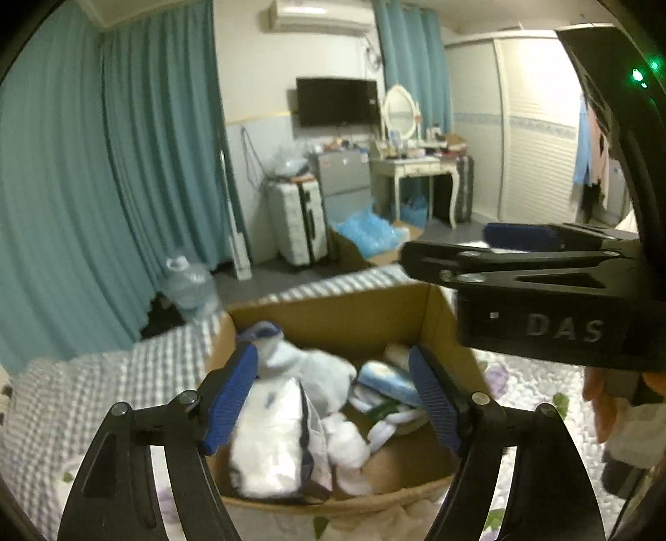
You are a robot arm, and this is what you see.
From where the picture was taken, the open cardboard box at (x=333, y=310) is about ten inches away.
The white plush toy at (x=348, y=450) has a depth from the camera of eight inches.
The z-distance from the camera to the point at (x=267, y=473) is five inches.
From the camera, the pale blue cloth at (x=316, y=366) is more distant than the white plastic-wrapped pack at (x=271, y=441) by five inches.
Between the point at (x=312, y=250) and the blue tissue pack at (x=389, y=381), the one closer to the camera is the blue tissue pack at (x=389, y=381).
